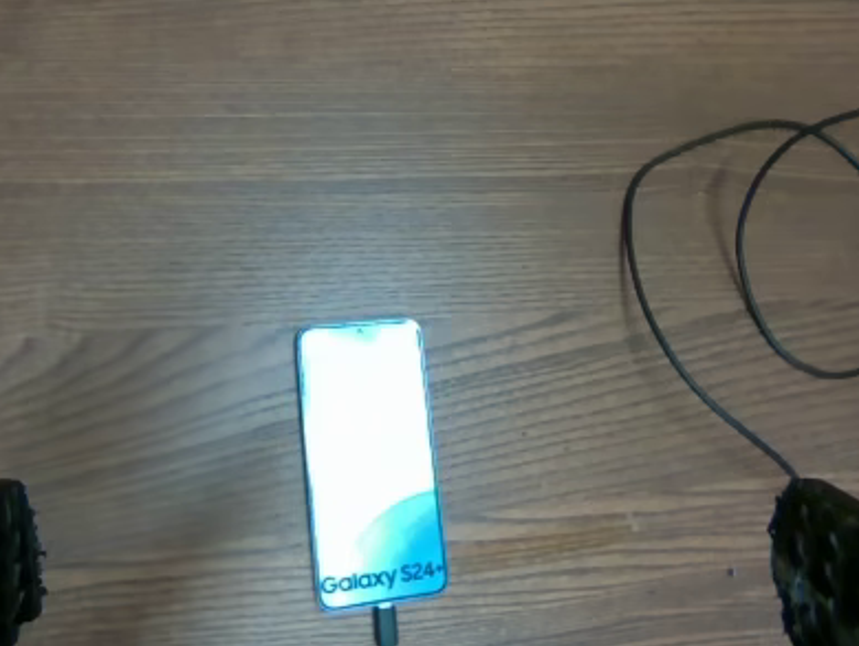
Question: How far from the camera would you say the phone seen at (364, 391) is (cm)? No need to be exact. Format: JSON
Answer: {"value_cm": 42}

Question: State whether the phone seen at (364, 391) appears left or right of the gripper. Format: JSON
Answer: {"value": "left"}

